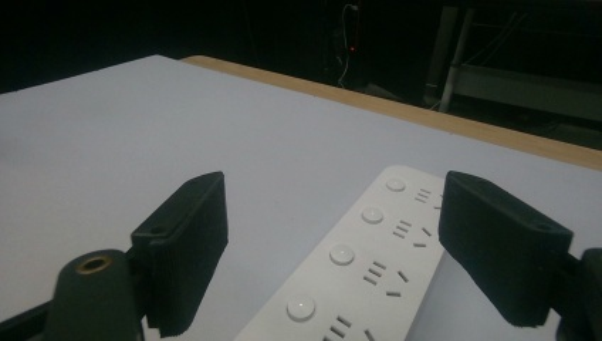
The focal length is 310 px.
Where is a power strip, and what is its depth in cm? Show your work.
Location: (349, 296)
Endpoints: (320, 243), (411, 323)
Size in the image = √((411 - 320)² + (323 - 243)²) = 121 px
Real size ≈ 6.7 cm
Distance from the camera = focal length × real size / size in the image = 310 × 6.7 / 121 = 17.2 cm
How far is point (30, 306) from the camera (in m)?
0.193
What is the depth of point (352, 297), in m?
0.165
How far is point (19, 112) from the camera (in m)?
0.427
